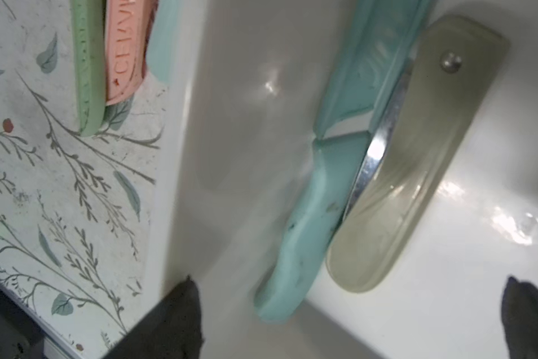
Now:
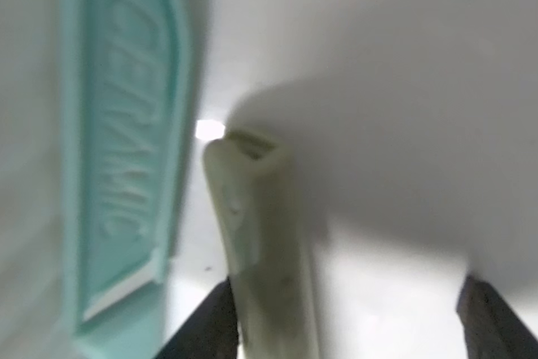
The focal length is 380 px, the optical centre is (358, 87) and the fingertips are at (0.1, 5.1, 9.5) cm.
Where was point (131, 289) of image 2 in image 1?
[353, 131]
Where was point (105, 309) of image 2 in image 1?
[337, 136]
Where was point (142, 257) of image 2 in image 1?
[369, 105]
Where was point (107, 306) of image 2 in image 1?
[338, 135]
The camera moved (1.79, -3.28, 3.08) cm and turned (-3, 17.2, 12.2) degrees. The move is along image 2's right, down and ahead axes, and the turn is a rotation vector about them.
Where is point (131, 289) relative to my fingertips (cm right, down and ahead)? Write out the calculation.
In image 1: (353, 131)
Lens distortion: small
Corrected for the turn = (353, 131) rotated by (3, -17.2, -12.2) degrees = (244, 125)
Parallax in y = 125 - 289 = -164 px
Pixels from centre = 125 - 87 = 38 px
Depth = (focal length * move down - pixels from centre * move ahead) / parallax = (380 * (-3.28) - 38 * 3.08) / (-164) = (-1246.4 - 117.04) / (-164) = -1363.44 / (-164) = 8.3 cm
Right of the camera ~ -5.0 cm
Down from the camera ~ 4.1 cm
Offset = (right, down, depth) - fingertips = (-5.0, 4.1, 8.3) - (0.1, 5.1, 9.5) = (-5.1, -1.0, -1.2) cm
Would the fingertips close on that exact spot? no
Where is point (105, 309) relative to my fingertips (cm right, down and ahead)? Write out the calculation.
In image 1: (337, 136)
Lens distortion: small
Corrected for the turn = (337, 136) rotated by (3, -17.2, -12.2) degrees = (228, 134)
Parallax in y = 134 - 309 = -175 px
Pixels from centre = 134 - 87 = 47 px
Depth = (focal length * move down - pixels from centre * move ahead) / parallax = (380 * (-3.28) - 47 * 3.08) / (-175) = (-1246.4 - 144.76) / (-175) = -1391.16 / (-175) = 7.9 cm
Right of the camera ~ -5.2 cm
Down from the camera ~ 4.3 cm
Offset = (right, down, depth) - fingertips = (-5.2, 4.3, 7.9) - (0.1, 5.1, 9.5) = (-5.3, -0.8, -1.6) cm
Would the fingertips close on that exact spot? no
